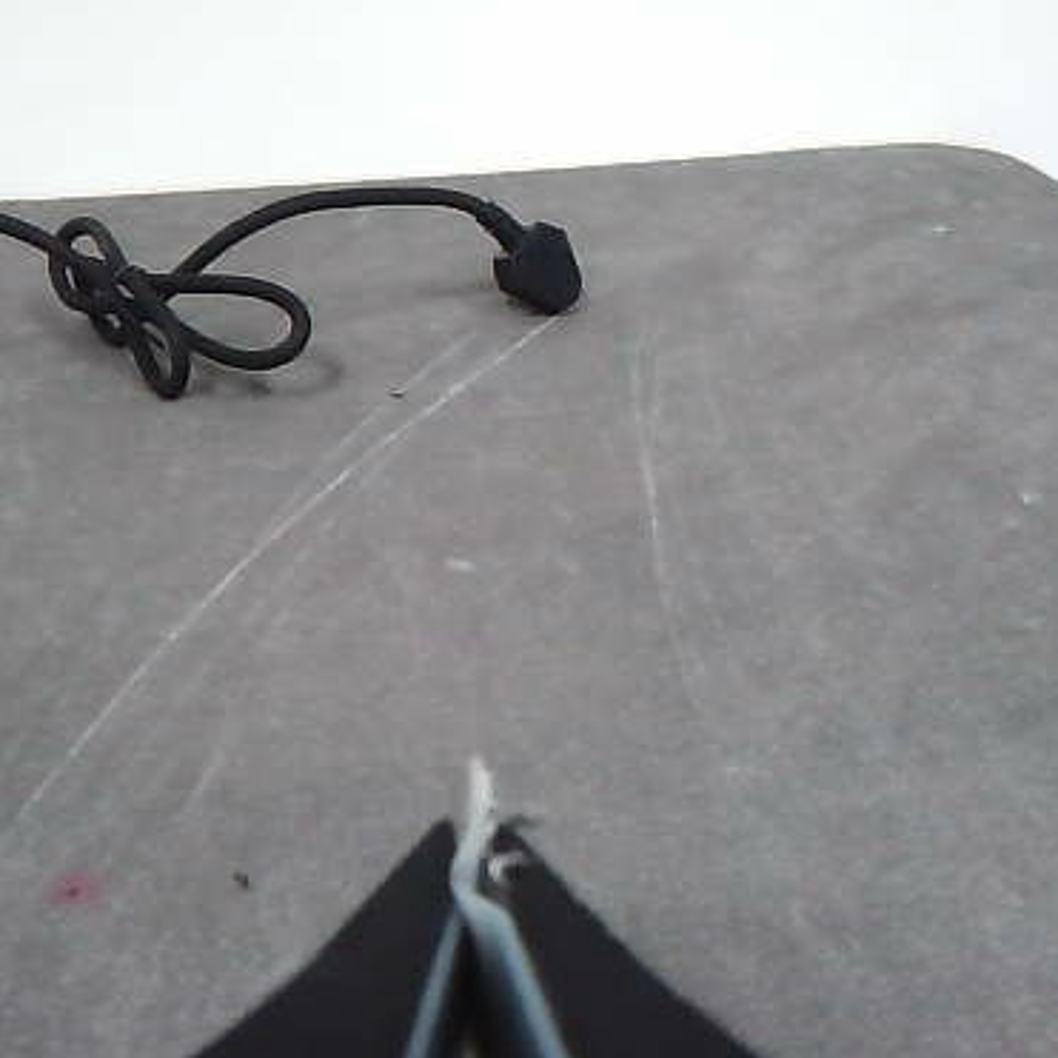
the plug grasp width:
1.4 inches
the plug camera distance:
21.6 inches
